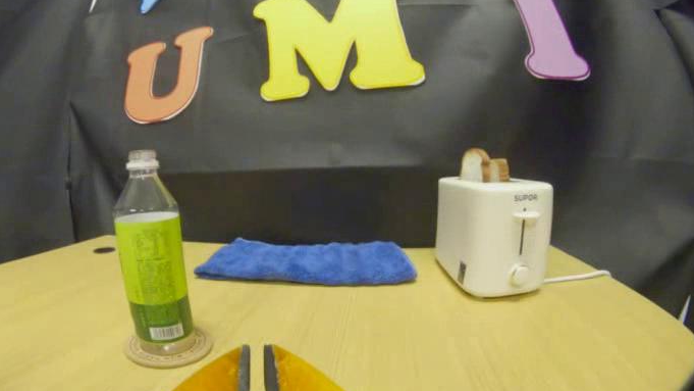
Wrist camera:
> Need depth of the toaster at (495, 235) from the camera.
0.373 m.
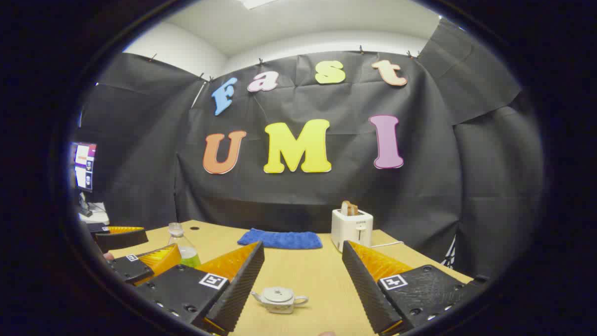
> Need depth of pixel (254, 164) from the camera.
0.850 m.
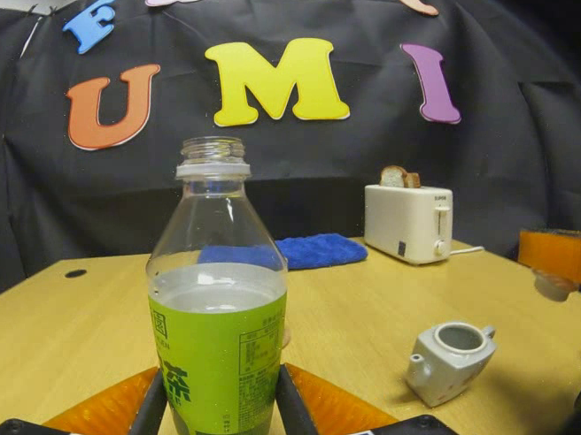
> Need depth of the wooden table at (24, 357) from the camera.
0.166 m.
